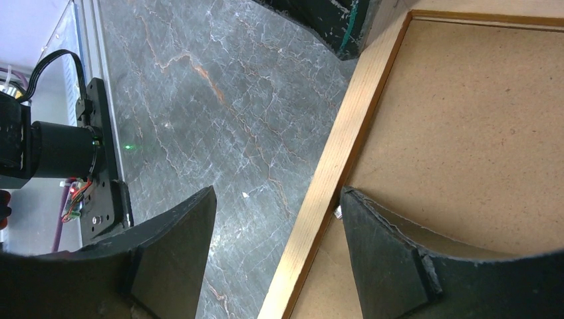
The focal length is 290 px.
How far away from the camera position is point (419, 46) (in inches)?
5.41

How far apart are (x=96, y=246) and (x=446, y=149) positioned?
0.137 meters

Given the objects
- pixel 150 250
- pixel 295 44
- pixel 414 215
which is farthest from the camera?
pixel 295 44

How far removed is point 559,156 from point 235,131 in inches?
7.22

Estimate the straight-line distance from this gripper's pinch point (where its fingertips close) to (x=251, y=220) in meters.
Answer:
0.066

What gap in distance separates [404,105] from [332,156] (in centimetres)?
4.3

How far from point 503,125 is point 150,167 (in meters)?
0.285

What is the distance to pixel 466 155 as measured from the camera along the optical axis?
124 mm

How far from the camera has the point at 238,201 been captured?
0.216 meters

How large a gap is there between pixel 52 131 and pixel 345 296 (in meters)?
0.337

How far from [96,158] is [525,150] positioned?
0.382 m

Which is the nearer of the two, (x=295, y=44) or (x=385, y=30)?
(x=385, y=30)

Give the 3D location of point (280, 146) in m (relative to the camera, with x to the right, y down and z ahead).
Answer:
(0.000, -0.010, 0.197)

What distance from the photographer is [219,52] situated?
0.242 metres

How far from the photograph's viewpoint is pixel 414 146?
0.137 meters

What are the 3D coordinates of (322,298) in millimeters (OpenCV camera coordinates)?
(23, 76, 158)

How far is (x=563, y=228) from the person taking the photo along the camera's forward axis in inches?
4.16

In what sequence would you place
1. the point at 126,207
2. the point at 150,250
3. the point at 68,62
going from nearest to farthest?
the point at 150,250
the point at 126,207
the point at 68,62

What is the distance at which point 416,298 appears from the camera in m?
0.067

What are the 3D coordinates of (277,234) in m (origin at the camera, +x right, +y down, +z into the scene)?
(-0.002, 0.050, 0.192)

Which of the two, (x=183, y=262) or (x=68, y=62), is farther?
(x=68, y=62)

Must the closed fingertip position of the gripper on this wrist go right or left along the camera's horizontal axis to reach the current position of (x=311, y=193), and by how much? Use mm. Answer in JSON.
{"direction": "right", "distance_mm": 19}

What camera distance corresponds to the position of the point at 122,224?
0.314 metres

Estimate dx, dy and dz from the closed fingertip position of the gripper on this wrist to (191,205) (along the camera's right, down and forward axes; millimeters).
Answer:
(-34, 1, -36)

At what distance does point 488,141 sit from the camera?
0.394ft

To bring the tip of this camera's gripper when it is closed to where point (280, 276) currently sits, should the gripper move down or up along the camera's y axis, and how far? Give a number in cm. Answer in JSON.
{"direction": "down", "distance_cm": 5.0}

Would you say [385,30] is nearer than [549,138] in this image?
No
